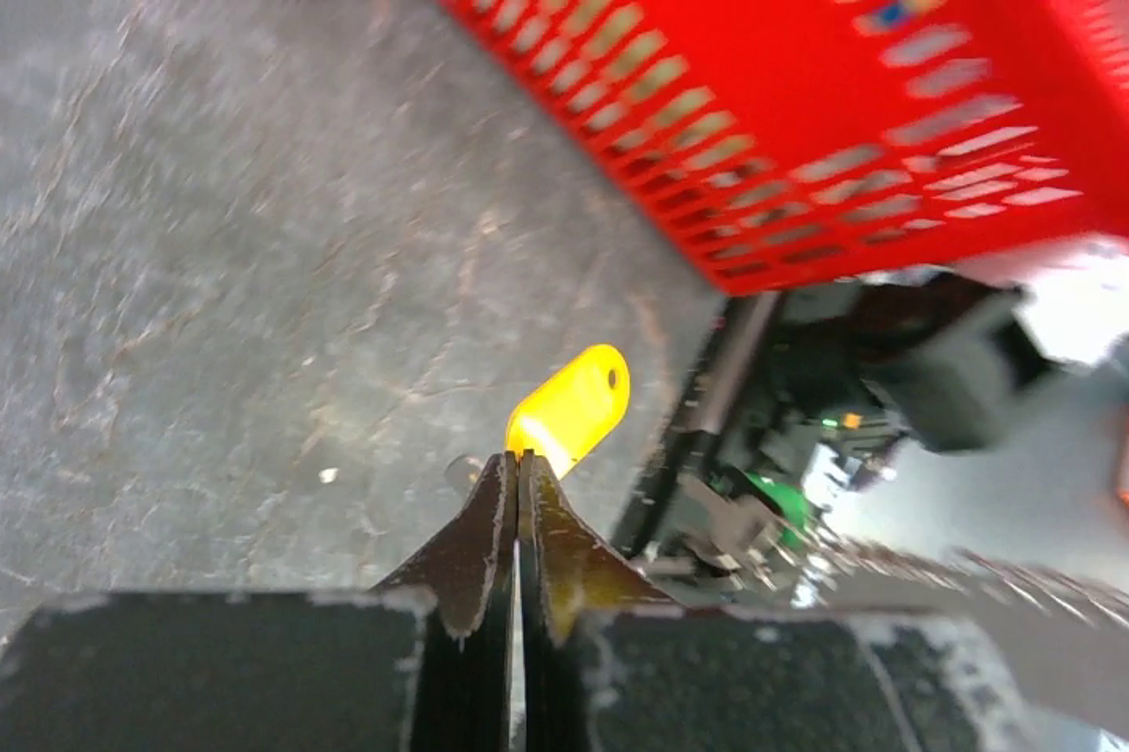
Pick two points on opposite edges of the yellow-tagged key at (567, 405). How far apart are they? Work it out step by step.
Actual span ~ 1.9 cm
Edge pixels: (545, 382), (600, 440)
Span in the image = sqrt((600 - 545)**2 + (440 - 382)**2) = 80 px
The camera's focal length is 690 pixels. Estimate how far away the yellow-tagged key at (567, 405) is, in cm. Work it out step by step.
Distance = focal length * actual span / span in the image = 690 * 1.9 / 80 = 16.4 cm
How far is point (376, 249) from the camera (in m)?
0.350
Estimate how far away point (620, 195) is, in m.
0.423
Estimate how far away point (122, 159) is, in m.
0.304
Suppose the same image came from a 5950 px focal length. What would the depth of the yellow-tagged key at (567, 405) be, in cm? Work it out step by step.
Distance = focal length * actual span / span in the image = 5950 * 1.9 / 80 = 141.3 cm
